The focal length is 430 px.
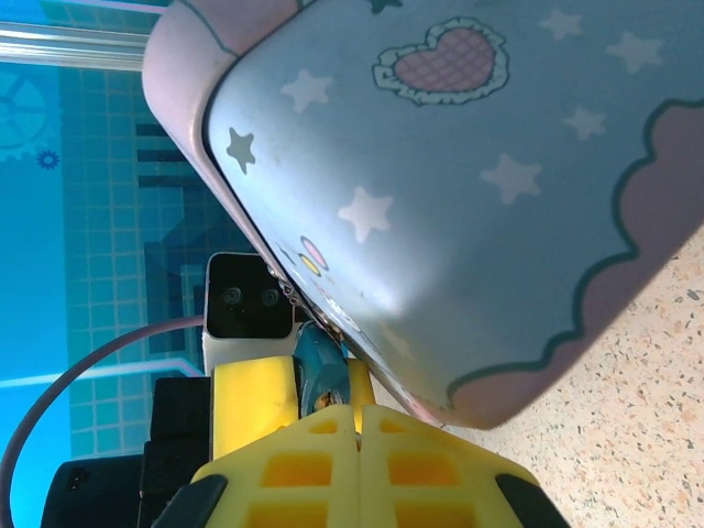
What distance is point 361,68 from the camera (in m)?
0.06

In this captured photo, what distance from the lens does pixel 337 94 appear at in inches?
2.49

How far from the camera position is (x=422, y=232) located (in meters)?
0.06

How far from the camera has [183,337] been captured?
672mm

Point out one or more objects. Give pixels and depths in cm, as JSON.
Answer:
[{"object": "tin", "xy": [462, 198], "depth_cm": 5.6}, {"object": "padlock", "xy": [319, 372], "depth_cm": 10.8}]

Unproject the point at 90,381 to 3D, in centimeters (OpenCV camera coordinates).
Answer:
(-38.7, 16.6, 62.8)

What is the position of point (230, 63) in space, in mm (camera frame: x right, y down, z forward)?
(-20, -33, 68)

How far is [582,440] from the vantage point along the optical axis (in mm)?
225

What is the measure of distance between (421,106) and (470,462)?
0.178ft

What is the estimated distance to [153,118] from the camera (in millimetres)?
695

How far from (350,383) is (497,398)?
0.200ft

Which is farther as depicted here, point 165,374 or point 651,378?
point 165,374

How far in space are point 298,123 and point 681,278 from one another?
179 mm

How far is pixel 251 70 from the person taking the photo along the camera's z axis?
6.7 centimetres

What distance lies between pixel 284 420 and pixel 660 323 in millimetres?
163

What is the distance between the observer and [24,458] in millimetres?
597

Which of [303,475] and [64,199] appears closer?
[303,475]
